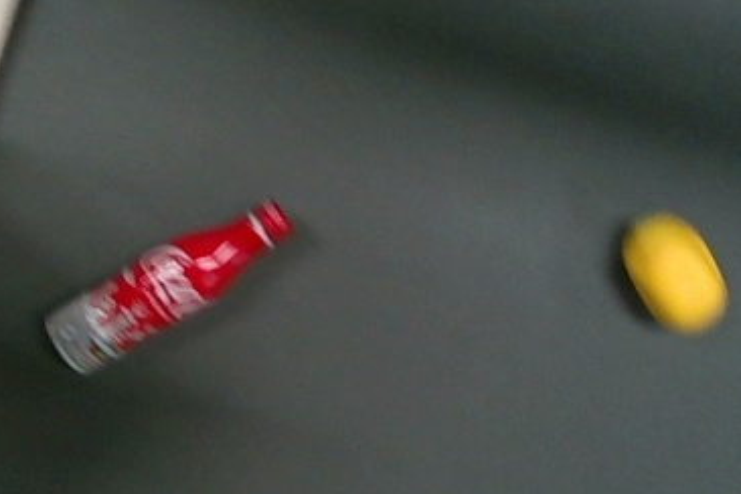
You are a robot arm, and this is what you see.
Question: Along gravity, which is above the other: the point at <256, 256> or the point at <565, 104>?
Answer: the point at <256, 256>

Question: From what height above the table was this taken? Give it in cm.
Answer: 59.3 cm

